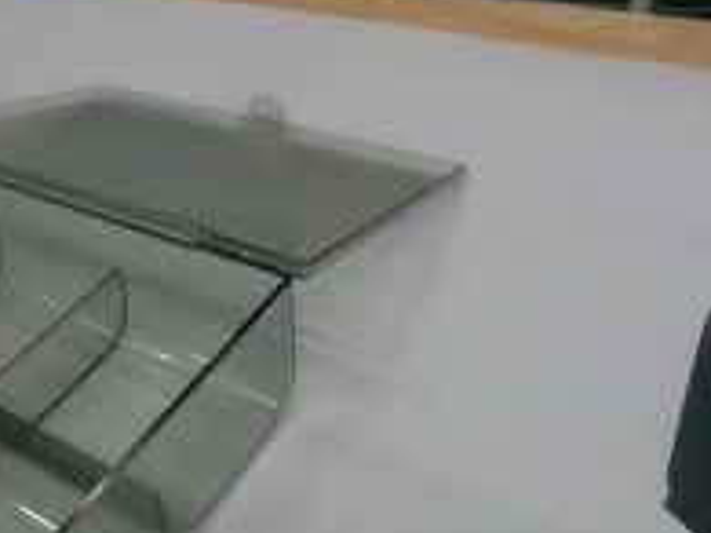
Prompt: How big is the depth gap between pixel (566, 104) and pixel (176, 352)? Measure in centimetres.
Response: Roughly 11.6 centimetres

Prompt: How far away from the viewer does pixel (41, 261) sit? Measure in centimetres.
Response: Roughly 25.6 centimetres

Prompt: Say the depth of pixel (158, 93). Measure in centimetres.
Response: Roughly 37.2 centimetres

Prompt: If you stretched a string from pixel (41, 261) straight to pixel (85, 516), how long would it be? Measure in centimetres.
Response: Roughly 13.0 centimetres

